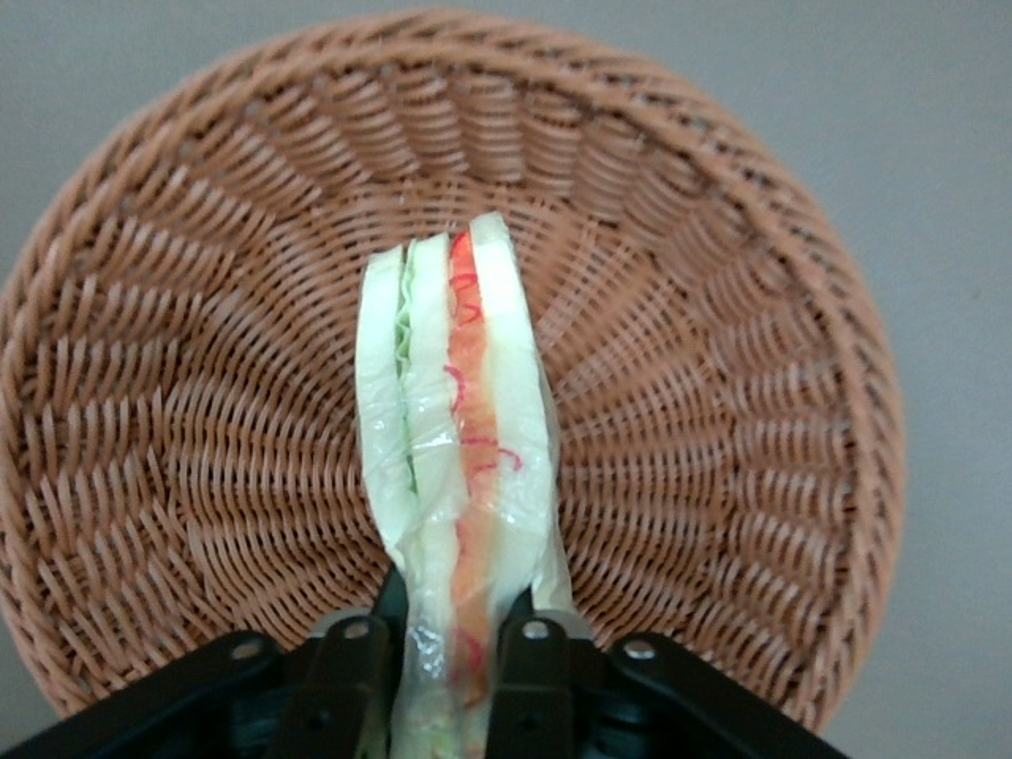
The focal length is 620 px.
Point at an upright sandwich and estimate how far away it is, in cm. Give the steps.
Pixel: (456, 459)
Opposite edges: (368, 498), (555, 478)
Size in the image = √((555 - 368)² + (498 - 478)²) = 188 px
True size ≈ 4.5 cm
Distance = focal length × true size / size in the image = 620 × 4.5 / 188 = 14.8 cm
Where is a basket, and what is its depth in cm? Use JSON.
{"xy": [192, 397], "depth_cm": 23.2}
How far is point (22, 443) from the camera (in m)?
0.197
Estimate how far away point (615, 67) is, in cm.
17.3
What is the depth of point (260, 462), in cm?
23.4
